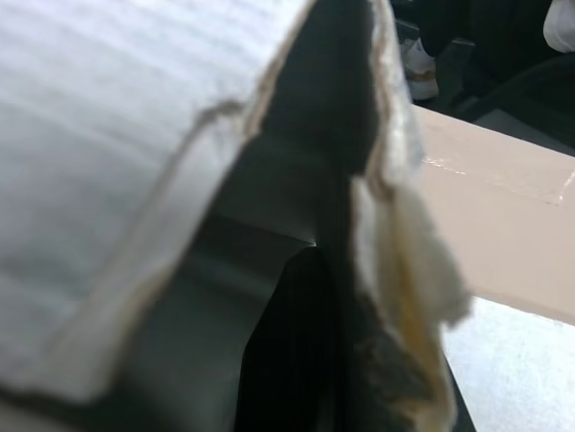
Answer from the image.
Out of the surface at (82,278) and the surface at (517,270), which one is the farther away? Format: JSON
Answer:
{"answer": "surface at (517,270)"}
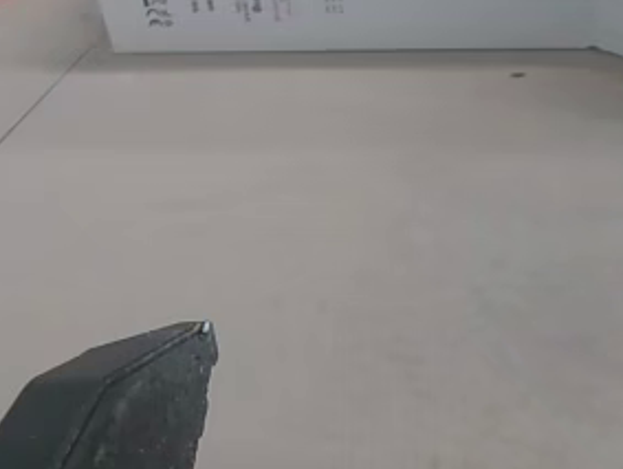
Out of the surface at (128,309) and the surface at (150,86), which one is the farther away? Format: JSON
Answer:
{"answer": "surface at (150,86)"}
